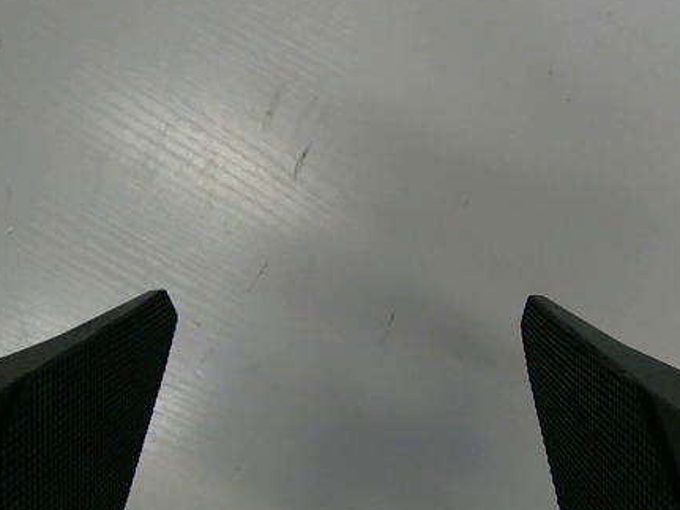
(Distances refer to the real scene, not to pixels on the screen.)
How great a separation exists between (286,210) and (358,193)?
1.38 inches

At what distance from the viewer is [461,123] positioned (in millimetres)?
295

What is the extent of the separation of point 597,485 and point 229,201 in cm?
21.8

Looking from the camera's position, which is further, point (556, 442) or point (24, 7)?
point (24, 7)

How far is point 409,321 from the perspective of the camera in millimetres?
295

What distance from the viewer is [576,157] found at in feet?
0.982

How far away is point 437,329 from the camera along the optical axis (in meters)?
0.296

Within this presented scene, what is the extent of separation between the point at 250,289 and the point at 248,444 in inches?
2.82

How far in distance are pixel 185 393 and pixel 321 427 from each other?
0.065 m

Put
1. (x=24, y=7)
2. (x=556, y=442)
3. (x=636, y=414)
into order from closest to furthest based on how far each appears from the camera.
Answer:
(x=636, y=414), (x=556, y=442), (x=24, y=7)

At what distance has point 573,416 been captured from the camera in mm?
115

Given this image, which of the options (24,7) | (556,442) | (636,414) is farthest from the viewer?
(24,7)

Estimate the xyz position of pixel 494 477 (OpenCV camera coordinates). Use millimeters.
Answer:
(75, 108, 299)

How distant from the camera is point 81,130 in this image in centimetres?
28.4

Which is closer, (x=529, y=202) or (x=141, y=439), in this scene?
(x=141, y=439)

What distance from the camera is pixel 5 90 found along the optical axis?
28.1 centimetres

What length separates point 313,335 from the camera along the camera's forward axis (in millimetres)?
293

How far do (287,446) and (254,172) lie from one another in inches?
5.06

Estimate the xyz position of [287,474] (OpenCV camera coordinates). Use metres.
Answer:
(-0.024, 0.102, 0.293)

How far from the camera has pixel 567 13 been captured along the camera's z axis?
29.8 centimetres

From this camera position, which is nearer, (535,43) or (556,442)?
(556,442)

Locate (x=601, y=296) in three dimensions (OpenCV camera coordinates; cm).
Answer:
(13.0, 2.0, 30.1)

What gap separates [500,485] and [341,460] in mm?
79
